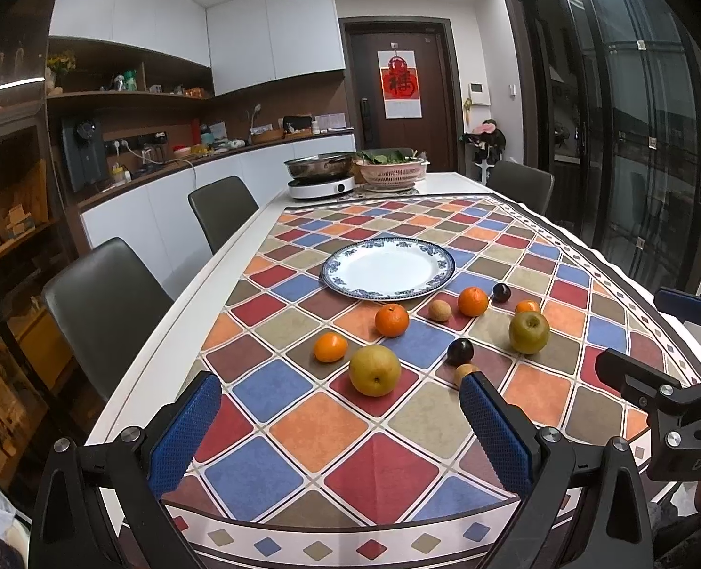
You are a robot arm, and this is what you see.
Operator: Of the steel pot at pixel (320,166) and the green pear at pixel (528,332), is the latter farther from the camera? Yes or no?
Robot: No.
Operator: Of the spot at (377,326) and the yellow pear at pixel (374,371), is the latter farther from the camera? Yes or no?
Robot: No.
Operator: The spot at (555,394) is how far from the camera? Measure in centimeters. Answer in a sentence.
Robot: The spot at (555,394) appears at a camera distance of 22.3 centimeters.
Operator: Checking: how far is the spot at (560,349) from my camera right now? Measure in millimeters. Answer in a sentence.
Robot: In this image, the depth of the spot at (560,349) is roughly 272 millimeters.
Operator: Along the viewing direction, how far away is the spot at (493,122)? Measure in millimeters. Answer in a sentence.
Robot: Along the camera's viewing axis, the spot at (493,122) is 1966 millimeters out.
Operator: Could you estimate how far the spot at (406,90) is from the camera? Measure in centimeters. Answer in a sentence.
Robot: The distance between the lens and the spot at (406,90) is 211.9 centimeters.
